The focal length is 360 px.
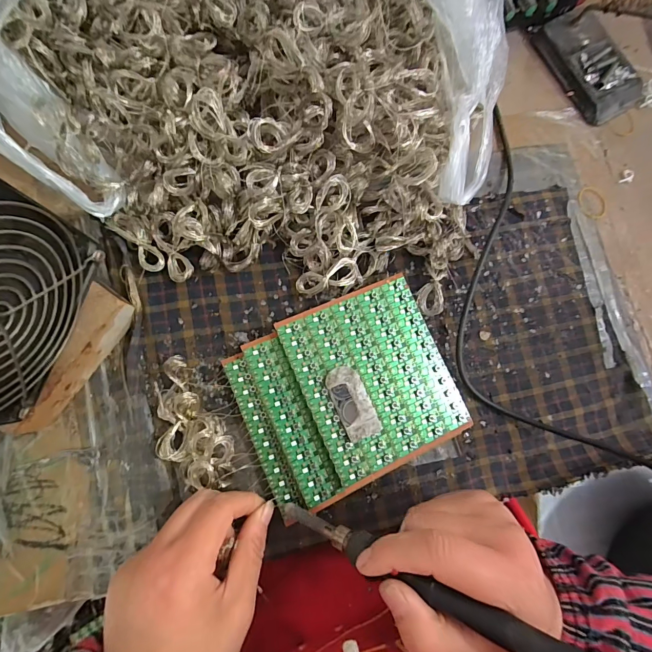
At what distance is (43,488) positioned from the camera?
0.846ft

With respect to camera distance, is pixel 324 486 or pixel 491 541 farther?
pixel 324 486

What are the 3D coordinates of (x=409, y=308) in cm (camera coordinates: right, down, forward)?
(6.4, -1.3, 27.9)

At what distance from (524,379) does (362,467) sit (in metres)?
0.159

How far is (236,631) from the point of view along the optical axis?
0.199 m

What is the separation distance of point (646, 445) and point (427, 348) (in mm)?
202

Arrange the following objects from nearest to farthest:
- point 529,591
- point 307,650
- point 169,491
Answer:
point 529,591 < point 307,650 < point 169,491

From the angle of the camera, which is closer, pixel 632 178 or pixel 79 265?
pixel 79 265

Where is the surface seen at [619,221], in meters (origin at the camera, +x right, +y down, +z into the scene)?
(0.274, -0.098, 0.338)

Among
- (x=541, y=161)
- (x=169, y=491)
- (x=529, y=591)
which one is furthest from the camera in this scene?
(x=541, y=161)

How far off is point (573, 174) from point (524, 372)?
194mm

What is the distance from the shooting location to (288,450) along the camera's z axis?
0.253 meters

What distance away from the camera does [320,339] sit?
10.32 inches

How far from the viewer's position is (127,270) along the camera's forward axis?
270 mm

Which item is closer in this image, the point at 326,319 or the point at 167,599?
the point at 167,599

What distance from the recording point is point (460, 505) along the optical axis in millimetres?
217

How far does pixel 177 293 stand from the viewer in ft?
0.935

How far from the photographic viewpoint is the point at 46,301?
0.675 ft

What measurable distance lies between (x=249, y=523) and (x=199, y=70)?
30.0cm

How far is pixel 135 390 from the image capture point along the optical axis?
0.874ft

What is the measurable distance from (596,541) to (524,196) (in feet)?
1.846

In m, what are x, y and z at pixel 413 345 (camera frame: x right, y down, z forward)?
(0.066, 0.015, 0.274)

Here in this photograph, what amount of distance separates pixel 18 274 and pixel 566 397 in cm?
38.5
